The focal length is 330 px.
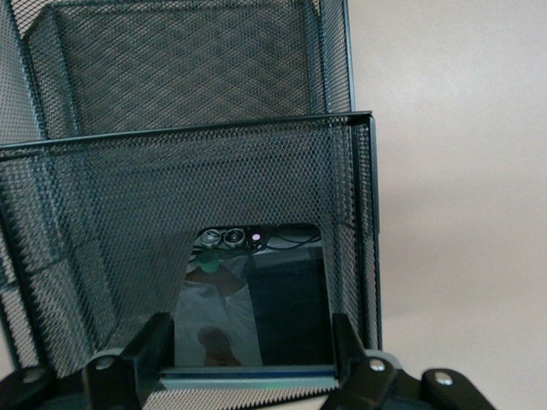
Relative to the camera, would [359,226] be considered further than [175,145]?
No

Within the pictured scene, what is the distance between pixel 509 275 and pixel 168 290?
0.425 meters

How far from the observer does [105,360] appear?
109 millimetres

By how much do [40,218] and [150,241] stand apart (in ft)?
0.390

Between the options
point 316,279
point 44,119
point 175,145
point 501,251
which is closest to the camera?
point 316,279

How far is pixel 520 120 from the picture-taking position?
387 millimetres

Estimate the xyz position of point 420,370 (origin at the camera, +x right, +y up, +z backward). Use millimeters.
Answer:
(191, -216, -431)

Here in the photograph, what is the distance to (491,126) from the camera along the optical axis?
38.4cm

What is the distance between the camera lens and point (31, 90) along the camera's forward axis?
0.256 meters

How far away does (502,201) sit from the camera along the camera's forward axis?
0.403 m

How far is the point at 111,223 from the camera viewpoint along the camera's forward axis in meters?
0.345

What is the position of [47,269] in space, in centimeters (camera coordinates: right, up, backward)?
(-17.4, -4.8, -25.0)

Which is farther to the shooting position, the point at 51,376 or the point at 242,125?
the point at 242,125

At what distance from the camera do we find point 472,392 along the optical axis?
0.095 metres

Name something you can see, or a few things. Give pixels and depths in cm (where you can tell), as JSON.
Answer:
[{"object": "small squarish black flip phone", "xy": [281, 308], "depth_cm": 16.2}, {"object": "two-tier mesh basket", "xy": [188, 136]}]

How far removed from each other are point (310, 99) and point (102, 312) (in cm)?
30.8

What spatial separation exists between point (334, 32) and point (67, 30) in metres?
0.250

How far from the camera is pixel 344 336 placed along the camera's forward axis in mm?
129
